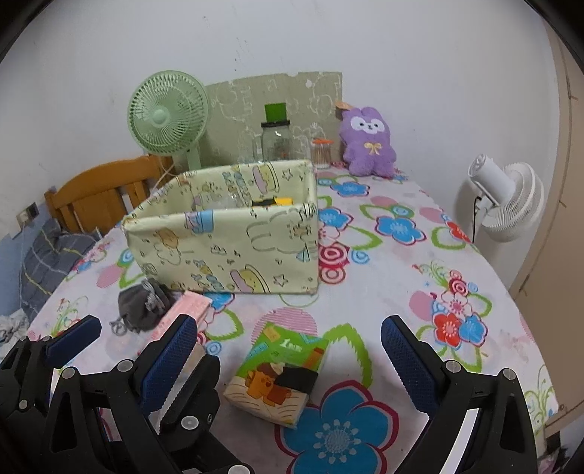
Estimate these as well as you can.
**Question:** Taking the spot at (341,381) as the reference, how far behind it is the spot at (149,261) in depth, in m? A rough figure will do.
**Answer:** 0.06

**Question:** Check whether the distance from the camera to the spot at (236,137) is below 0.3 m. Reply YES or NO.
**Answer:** NO.

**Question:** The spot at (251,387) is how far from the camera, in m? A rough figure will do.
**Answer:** 0.12

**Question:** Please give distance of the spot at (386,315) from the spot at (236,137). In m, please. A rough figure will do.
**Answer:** 0.64

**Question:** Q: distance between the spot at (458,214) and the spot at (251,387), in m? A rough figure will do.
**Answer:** 0.91

